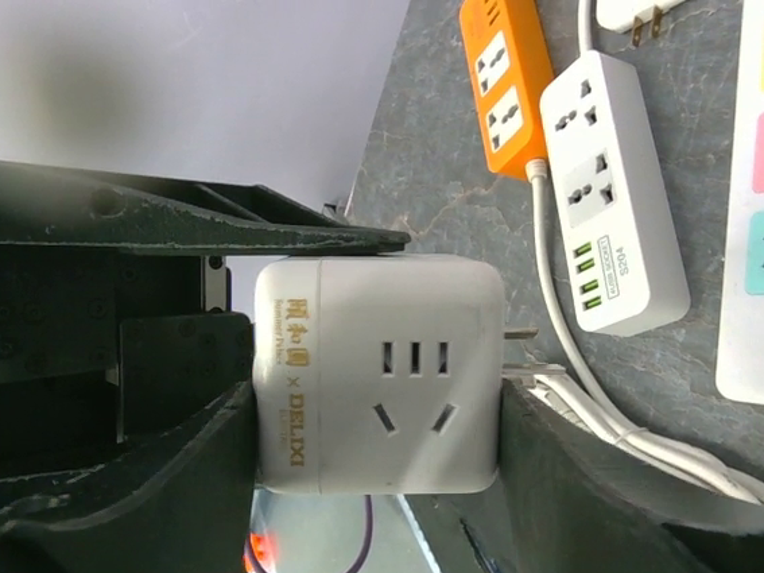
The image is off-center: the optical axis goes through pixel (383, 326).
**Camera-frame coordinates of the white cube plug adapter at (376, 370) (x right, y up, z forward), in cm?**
(-0.2, -1.0, 13.2)

